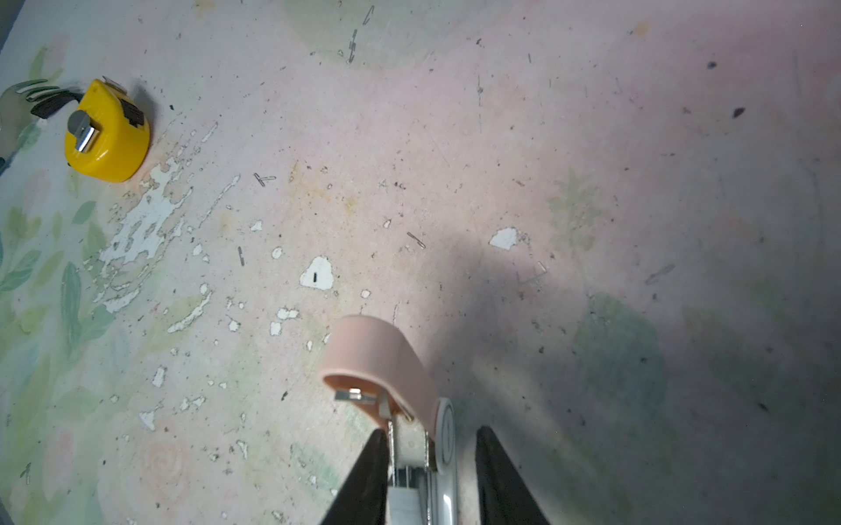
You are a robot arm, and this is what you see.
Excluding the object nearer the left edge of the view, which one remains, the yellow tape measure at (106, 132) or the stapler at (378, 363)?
the stapler

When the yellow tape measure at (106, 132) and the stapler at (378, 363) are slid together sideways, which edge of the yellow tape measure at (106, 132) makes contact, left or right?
right

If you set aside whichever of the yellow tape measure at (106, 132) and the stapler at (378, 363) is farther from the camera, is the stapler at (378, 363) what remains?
yes

